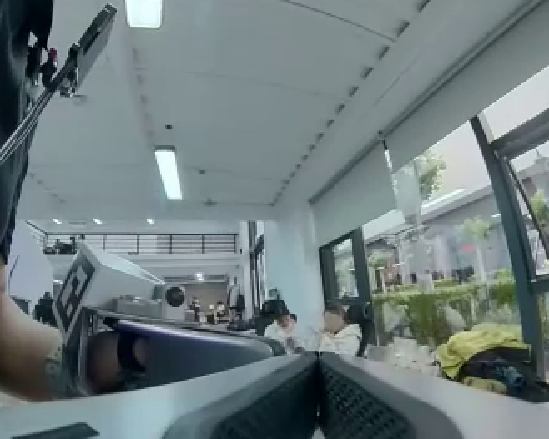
**Question:** Now determine: the spot at pixel (387, 179) or the spot at pixel (294, 129), which is farther from the camera?
**Answer:** the spot at pixel (294, 129)

**Question:** Now determine: the spot at pixel (341, 324) or the spot at pixel (246, 134), which is farther from the camera?
**Answer:** the spot at pixel (246, 134)

**Question:** Now determine: the spot at pixel (312, 122) or the spot at pixel (508, 114), which is farther from the camera?
**Answer:** the spot at pixel (312, 122)

**Question:** What's the depth to the spot at pixel (164, 142)? Report lengths in feet. Round it.
**Answer:** 9 ft

**Question:** Distance, the spot at pixel (246, 134) to the spot at pixel (341, 324)? Report lengths in feet. Round it.
**Answer:** 7 ft

